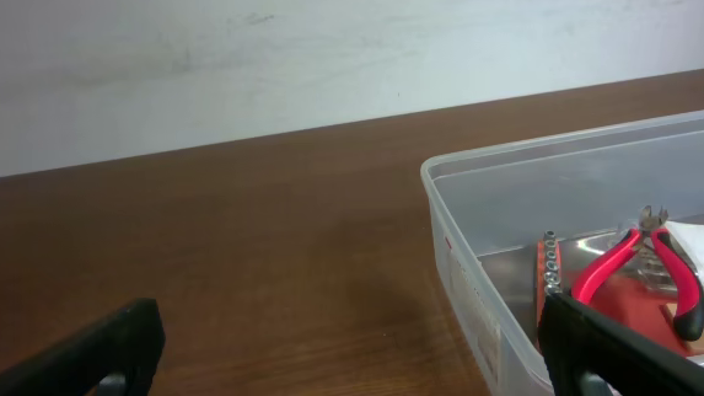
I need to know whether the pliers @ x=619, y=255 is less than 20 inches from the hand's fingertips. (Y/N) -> Y.
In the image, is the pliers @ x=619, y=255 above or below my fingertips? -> Above.
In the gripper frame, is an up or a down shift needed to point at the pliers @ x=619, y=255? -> Down.
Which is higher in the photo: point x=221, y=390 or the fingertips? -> The fingertips.
